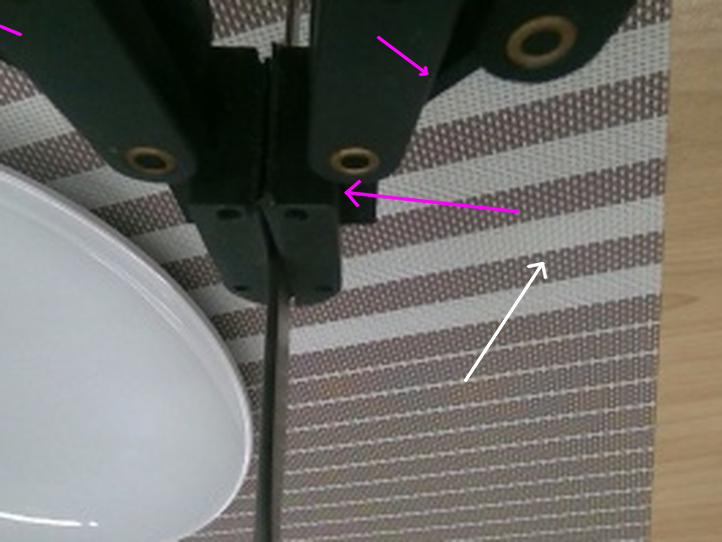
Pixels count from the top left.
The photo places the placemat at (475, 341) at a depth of 7.6 inches.
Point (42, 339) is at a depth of 7.7 inches.
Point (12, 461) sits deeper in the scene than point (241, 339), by 1.5 inches.
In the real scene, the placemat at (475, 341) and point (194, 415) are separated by 4.0 inches, point to point.
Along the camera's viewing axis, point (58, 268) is 7.0 inches out.
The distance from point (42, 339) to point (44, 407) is 1.4 inches.
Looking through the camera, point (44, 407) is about 8.5 inches away.
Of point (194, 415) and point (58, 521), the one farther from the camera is point (58, 521).
